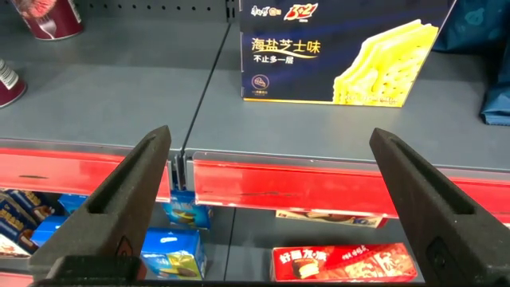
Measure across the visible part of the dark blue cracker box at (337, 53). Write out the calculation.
Physical size ≈ 16.3 cm
Edge pixels: (241, 53), (428, 53)
Size in pixels = 428 - 241 = 187 px
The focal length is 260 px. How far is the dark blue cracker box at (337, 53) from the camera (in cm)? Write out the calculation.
Depth = focal length × physical size / size in pixels = 260 × 16.3 / 187 = 22.7 cm
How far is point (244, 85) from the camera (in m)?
0.262
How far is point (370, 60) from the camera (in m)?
0.234
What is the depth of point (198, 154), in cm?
22.1
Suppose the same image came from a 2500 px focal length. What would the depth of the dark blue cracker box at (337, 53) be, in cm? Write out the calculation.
Depth = focal length × physical size / size in pixels = 2500 × 16.3 / 187 = 217.9 cm
